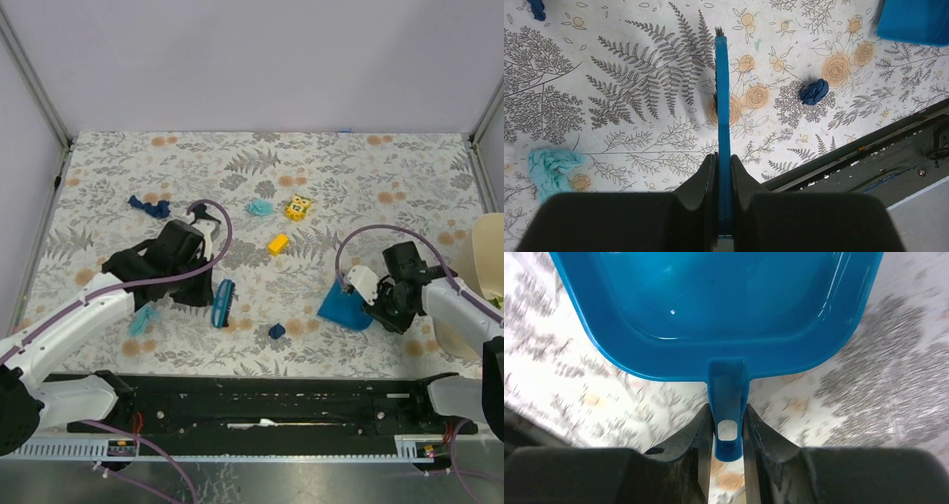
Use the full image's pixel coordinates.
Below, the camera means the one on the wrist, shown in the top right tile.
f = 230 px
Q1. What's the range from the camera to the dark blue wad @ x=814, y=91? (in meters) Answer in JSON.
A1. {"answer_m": 0.259}

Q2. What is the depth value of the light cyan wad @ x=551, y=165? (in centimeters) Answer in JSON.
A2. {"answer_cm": 21.3}

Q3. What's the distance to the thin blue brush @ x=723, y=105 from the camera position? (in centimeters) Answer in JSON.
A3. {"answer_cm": 14.9}

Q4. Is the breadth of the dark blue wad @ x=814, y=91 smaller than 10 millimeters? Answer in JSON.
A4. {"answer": false}

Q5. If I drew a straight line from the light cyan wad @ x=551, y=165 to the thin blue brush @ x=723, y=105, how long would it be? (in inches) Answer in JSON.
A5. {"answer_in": 7.3}

